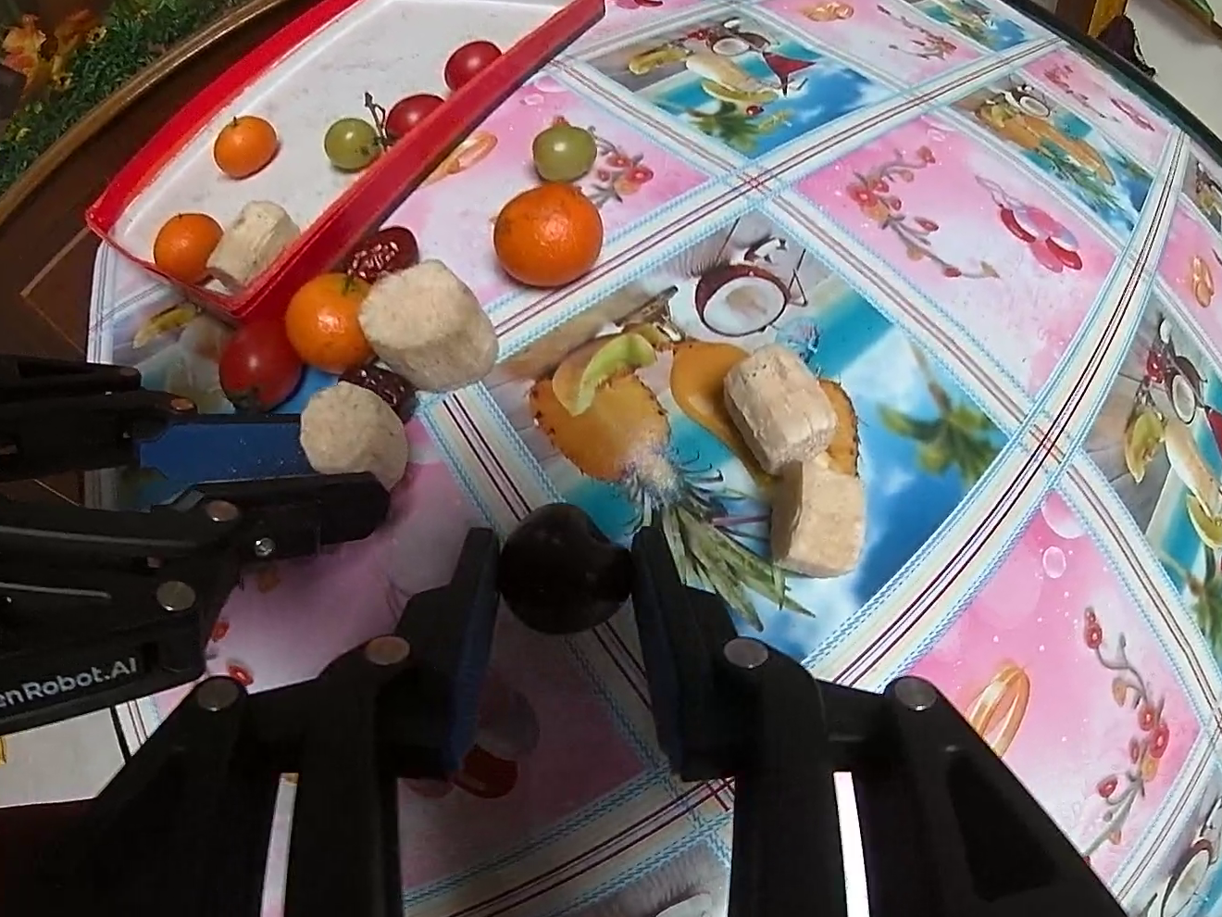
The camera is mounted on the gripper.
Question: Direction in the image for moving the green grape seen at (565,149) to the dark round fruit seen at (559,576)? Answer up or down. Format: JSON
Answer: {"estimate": "down"}

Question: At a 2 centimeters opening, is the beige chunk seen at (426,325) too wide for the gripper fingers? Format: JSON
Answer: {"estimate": true}

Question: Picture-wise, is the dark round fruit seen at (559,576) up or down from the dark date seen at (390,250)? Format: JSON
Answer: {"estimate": "down"}

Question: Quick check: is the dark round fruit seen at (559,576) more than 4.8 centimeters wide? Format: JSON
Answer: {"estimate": false}

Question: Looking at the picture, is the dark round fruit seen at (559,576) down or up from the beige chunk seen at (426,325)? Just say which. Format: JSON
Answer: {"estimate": "down"}

